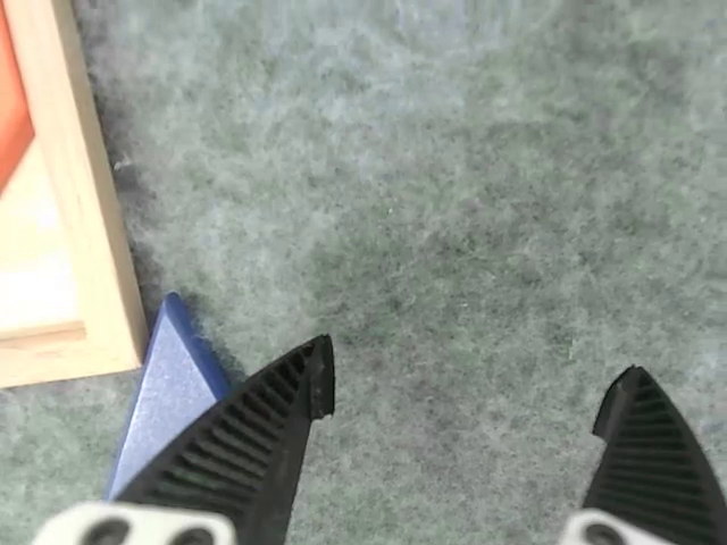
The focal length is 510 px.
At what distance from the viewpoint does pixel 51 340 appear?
126 mm

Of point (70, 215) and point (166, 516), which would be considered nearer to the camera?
point (166, 516)

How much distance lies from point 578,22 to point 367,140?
2.10 inches

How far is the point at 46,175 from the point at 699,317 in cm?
16.4

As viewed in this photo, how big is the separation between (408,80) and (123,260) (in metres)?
0.079

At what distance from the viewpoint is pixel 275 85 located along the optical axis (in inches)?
4.68

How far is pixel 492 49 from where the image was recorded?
0.383 feet

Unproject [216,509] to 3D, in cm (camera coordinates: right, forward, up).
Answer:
(-2.2, 7.9, -3.7)

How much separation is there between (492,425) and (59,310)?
11.5 centimetres

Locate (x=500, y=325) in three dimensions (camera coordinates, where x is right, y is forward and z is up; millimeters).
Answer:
(36, 132, -15)

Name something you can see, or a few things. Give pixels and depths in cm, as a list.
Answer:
- purple triangle (172,386): 12.8 cm

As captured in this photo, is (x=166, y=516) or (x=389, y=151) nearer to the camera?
(x=166, y=516)

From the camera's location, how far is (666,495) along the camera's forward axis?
86mm

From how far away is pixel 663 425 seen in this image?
10.0cm

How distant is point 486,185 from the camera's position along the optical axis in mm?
124

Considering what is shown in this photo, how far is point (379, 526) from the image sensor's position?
0.475 feet

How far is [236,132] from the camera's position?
121 millimetres
